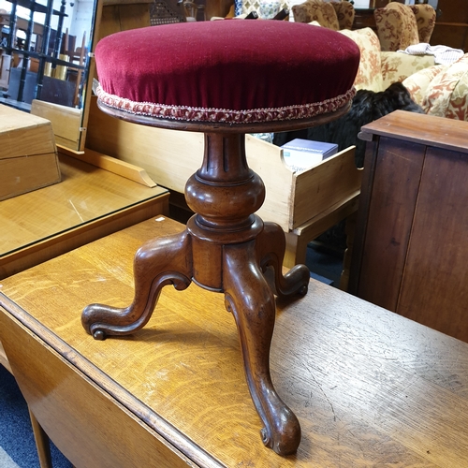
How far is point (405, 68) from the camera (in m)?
2.639
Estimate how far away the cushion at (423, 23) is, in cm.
439.5
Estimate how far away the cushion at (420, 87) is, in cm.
177.6
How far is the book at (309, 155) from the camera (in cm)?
123.9
